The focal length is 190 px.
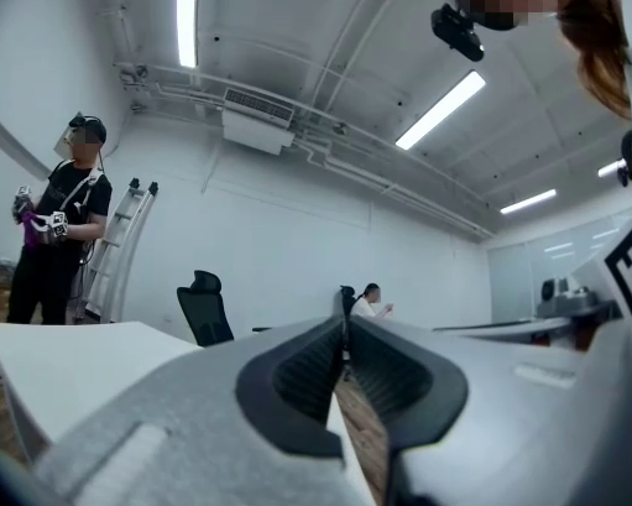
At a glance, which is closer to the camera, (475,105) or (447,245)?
(475,105)

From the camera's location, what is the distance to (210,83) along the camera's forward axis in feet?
5.422

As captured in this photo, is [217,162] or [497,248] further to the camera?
[497,248]

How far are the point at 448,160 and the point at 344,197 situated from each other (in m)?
2.052

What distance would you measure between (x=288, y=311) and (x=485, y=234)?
4.570m

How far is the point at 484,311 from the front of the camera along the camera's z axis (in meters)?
3.365

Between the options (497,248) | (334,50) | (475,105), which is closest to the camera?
(334,50)

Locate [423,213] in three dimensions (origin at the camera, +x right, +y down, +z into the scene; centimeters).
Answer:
(211.0, -74.0, 322.4)

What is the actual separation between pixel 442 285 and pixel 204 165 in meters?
4.348

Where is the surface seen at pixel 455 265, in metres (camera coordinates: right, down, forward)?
(2.893, 0.349, 3.288)

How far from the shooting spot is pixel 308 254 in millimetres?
2425

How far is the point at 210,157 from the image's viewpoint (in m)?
2.179

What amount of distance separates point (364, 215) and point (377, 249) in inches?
22.14

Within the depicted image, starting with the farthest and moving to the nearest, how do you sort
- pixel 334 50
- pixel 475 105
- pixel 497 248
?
pixel 497 248, pixel 475 105, pixel 334 50

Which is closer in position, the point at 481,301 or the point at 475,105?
the point at 475,105

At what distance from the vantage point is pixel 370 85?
1642 mm

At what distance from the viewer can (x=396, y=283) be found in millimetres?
2746

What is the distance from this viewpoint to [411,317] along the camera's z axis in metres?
2.727

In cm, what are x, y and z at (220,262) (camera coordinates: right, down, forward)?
(-110.3, 13.4, 209.6)

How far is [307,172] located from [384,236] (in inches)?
61.57

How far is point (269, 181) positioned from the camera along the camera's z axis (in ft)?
7.884

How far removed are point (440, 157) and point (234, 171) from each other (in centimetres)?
334.3

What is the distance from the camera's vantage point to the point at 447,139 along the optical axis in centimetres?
211.6
